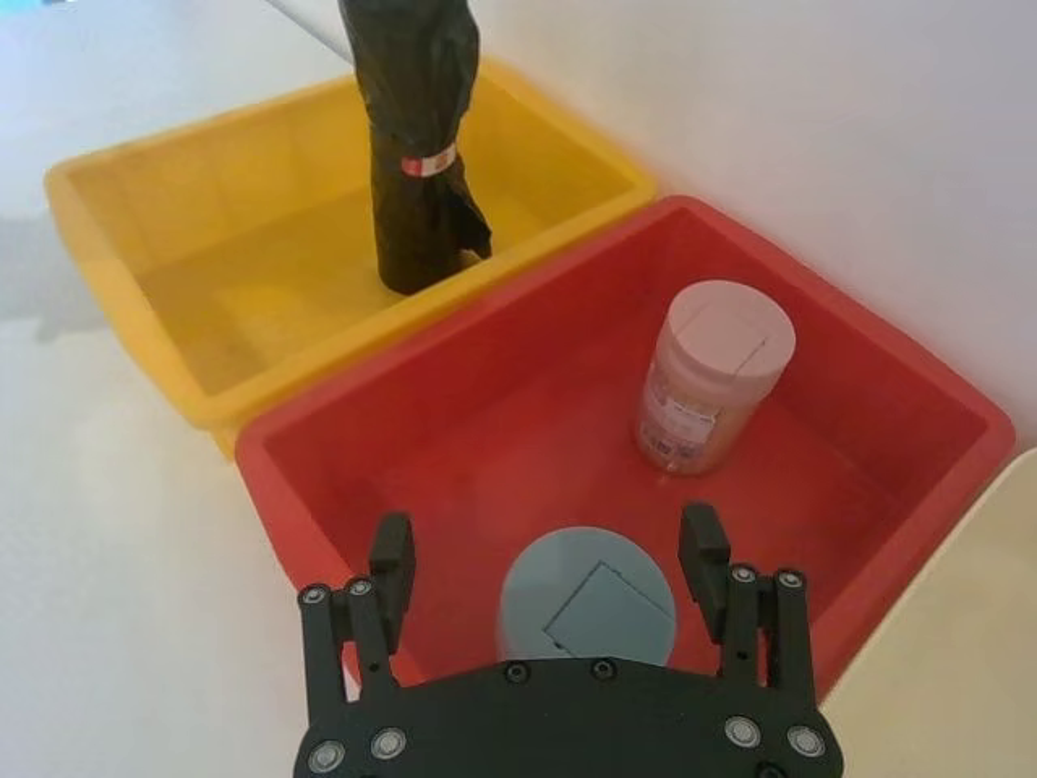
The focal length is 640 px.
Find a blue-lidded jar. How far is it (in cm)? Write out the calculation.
Pixel: (587, 605)
Opposite edges: (502, 591), (672, 597)
Span in the image = sqrt((672 - 502)**2 + (597 - 591)**2) = 170 px
Physical span ~ 4.7 cm
Distance = focal length * physical span / span in the image = 640 * 4.7 / 170 = 17.7 cm
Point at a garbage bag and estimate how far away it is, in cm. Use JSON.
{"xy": [420, 162], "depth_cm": 27.5}
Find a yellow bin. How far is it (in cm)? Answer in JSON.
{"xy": [146, 324], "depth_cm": 24.4}
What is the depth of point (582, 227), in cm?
28.9
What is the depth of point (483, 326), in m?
0.258
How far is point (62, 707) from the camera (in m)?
0.233
